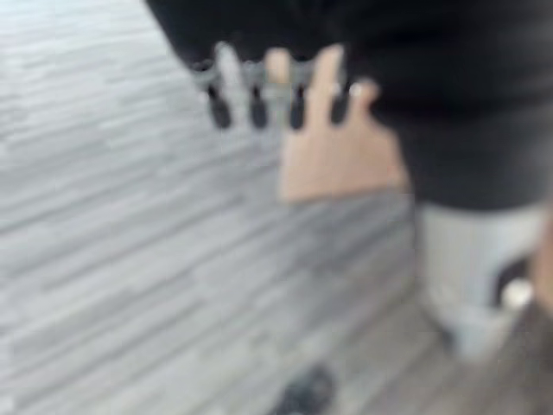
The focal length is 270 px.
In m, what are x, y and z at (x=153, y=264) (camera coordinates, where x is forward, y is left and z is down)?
(0.558, 0.266, 0.085)

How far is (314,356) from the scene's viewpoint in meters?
0.49

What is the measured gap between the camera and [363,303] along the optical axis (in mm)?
548

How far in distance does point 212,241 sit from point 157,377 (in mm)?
264

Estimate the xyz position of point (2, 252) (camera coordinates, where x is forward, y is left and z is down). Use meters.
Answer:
(0.548, 0.573, 0.060)

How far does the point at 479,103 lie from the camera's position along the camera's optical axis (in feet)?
0.21

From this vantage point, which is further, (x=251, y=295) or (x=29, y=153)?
(x=29, y=153)

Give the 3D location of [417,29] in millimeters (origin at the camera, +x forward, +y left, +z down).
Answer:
(63, -32, -45)

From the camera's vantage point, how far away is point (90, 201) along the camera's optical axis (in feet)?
2.06

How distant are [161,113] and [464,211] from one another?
895 millimetres

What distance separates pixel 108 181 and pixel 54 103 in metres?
0.39

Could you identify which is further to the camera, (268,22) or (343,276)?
(343,276)

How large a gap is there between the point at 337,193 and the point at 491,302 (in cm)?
58.3

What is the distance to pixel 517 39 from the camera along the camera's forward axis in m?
0.06

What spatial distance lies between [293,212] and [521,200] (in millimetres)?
574

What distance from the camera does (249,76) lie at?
0.14 metres

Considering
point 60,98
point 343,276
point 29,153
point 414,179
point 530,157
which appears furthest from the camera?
point 60,98

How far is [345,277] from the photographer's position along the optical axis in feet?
1.89

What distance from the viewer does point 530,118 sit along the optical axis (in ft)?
0.21

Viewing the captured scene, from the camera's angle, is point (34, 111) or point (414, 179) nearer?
point (414, 179)

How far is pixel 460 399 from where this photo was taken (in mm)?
475

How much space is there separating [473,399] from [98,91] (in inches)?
48.14

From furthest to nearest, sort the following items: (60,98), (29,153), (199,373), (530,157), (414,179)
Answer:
(60,98), (29,153), (199,373), (414,179), (530,157)
